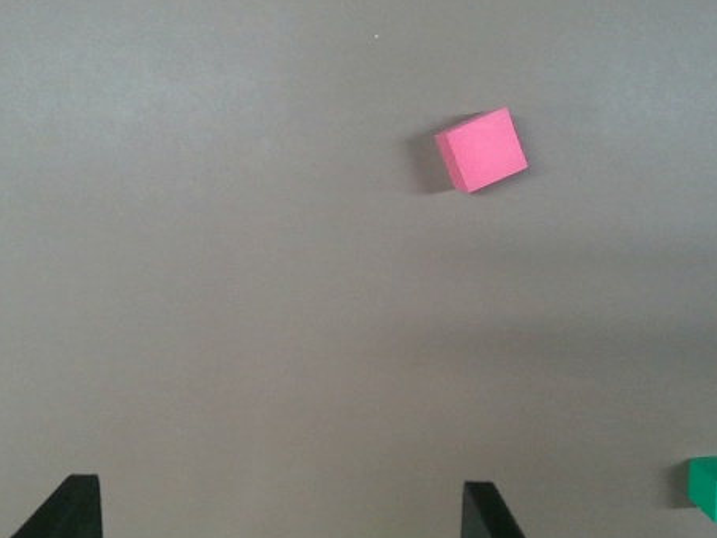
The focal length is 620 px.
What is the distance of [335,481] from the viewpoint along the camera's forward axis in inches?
27.24

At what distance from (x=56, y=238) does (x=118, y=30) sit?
0.725 feet

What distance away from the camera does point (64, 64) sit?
59.8cm

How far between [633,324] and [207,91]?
1.671 ft

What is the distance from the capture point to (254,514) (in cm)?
69.5

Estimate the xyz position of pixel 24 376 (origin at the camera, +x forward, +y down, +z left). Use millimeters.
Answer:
(653, 119, 369)

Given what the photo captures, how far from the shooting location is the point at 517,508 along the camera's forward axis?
0.708m

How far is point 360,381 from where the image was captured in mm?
672

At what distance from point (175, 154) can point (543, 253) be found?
394 millimetres

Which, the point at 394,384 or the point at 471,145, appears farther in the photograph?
the point at 394,384

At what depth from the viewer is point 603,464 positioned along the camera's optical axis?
70.3 cm

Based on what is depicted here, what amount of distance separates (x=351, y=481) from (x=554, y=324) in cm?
28.4

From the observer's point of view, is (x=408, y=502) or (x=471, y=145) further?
(x=408, y=502)

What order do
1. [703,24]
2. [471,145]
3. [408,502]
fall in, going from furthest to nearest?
[408,502], [703,24], [471,145]

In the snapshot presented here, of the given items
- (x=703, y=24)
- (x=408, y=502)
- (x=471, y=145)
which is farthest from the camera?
(x=408, y=502)

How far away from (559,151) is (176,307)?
0.428 meters

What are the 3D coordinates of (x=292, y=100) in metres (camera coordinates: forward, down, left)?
(0.616, -0.168, 0.066)

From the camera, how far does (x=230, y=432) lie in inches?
26.60

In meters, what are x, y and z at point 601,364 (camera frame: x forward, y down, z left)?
(0.681, 0.104, -0.264)

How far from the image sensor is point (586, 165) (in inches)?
25.26

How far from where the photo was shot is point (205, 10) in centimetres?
59.6

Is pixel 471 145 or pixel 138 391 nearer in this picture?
pixel 471 145

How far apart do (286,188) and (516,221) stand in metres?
0.240
